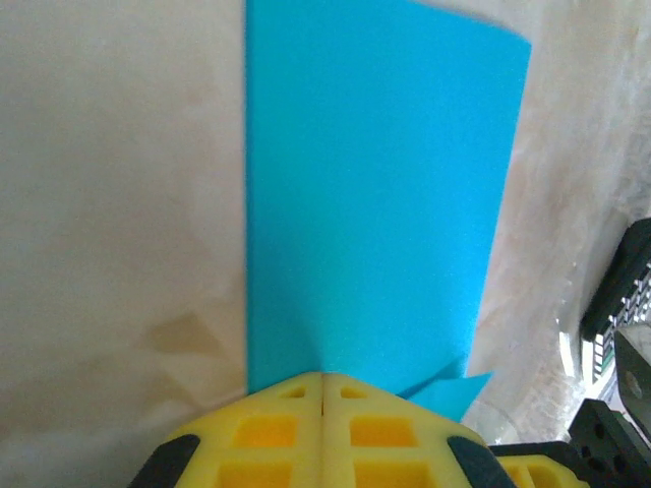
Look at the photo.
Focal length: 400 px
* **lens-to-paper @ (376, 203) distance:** 90 mm.
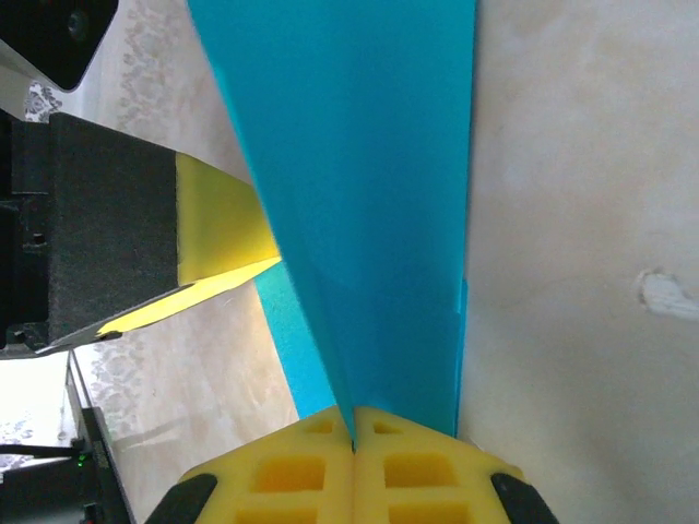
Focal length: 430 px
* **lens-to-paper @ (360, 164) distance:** 88 mm.
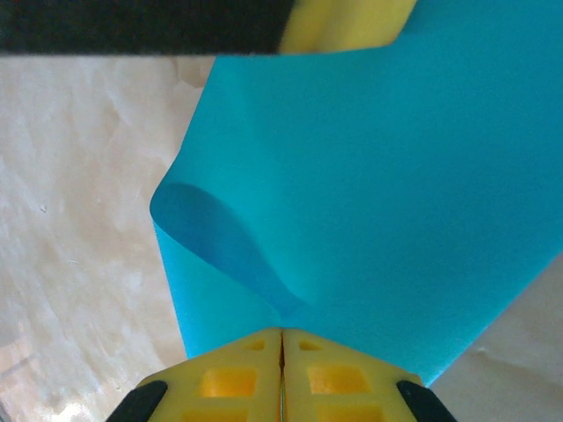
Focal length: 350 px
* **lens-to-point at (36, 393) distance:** 209 mm.
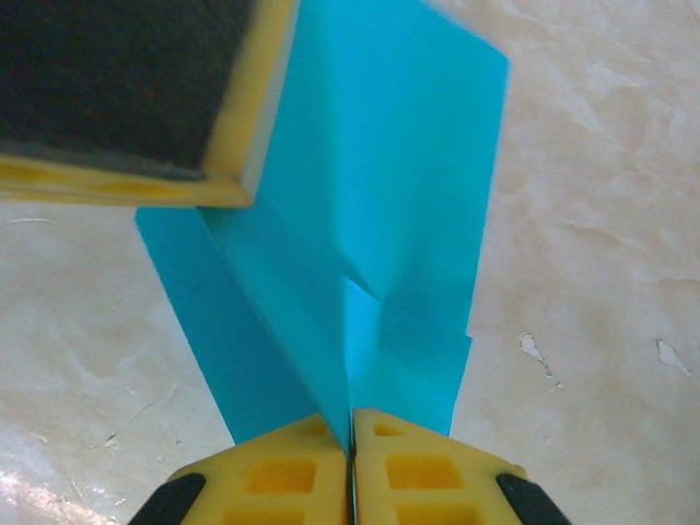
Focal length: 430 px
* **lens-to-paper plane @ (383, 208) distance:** 129 mm.
